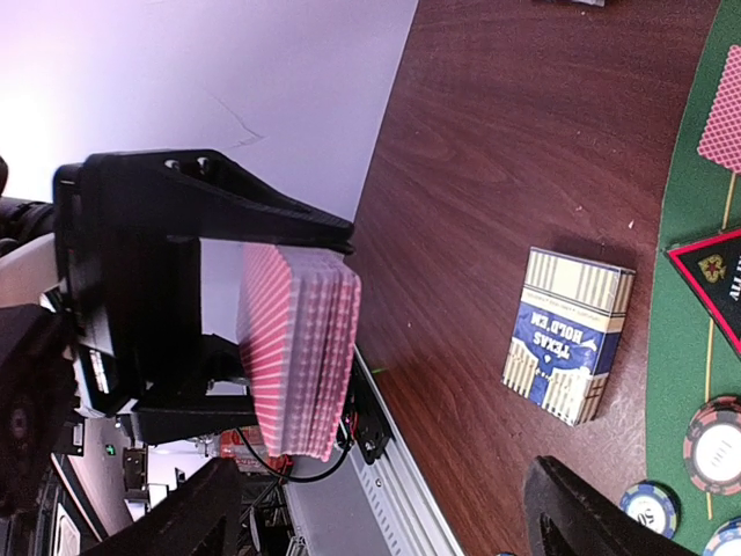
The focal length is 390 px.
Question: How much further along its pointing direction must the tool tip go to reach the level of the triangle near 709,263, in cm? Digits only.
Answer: 6.1

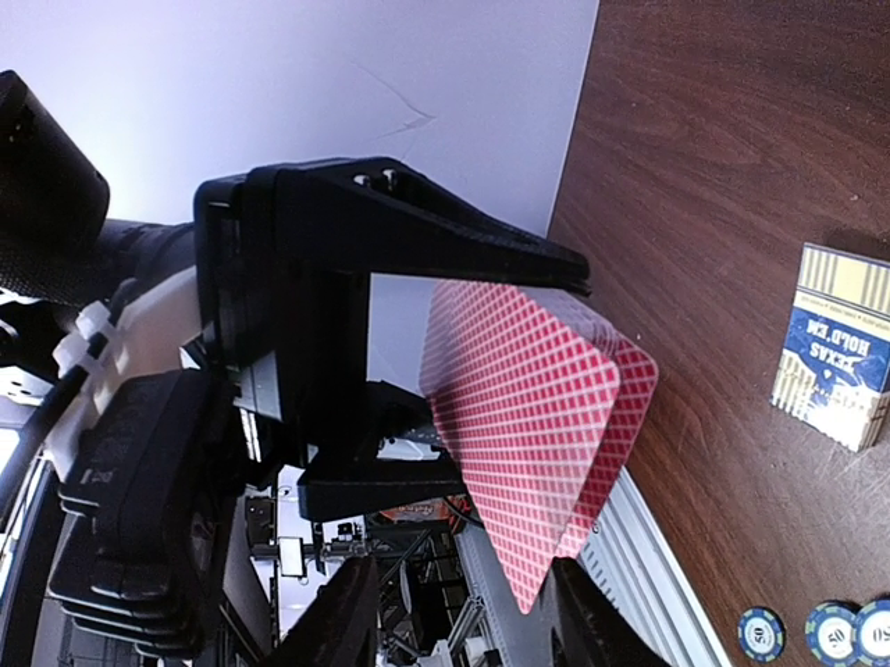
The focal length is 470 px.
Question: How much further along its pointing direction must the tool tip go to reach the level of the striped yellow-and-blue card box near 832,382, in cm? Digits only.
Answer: 9.3

